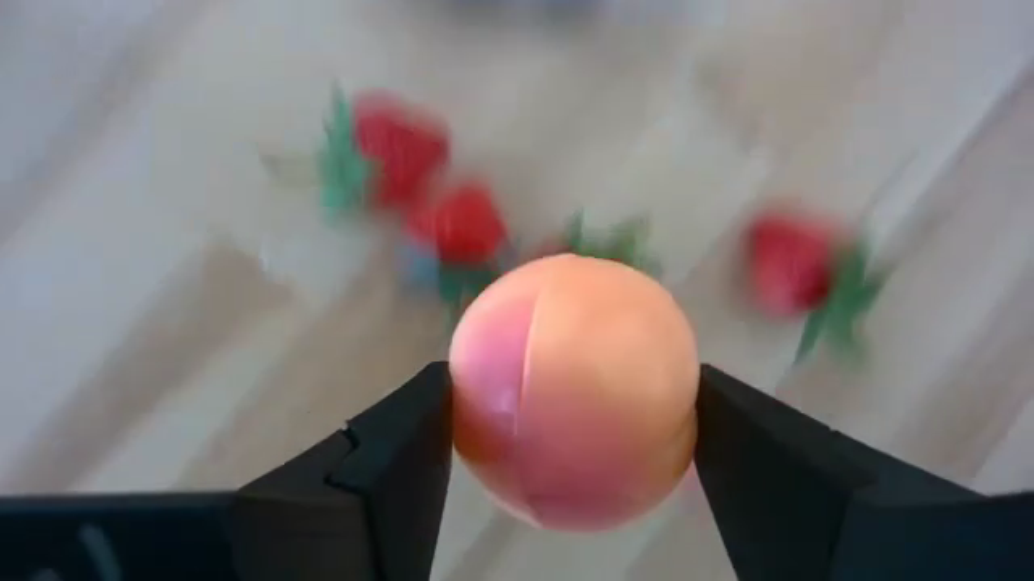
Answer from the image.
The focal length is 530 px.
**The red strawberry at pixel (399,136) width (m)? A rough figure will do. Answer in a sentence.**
The red strawberry at pixel (399,136) is approximately 0.03 m in width.

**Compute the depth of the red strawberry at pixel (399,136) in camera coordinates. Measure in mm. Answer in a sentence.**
The red strawberry at pixel (399,136) is at a depth of 167 mm.

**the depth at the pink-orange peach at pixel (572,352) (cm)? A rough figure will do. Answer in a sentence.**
The distance from the camera to the pink-orange peach at pixel (572,352) is 10 cm.

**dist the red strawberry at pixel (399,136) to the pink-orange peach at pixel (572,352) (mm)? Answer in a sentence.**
As the crow flies, the red strawberry at pixel (399,136) to the pink-orange peach at pixel (572,352) is 105 mm.

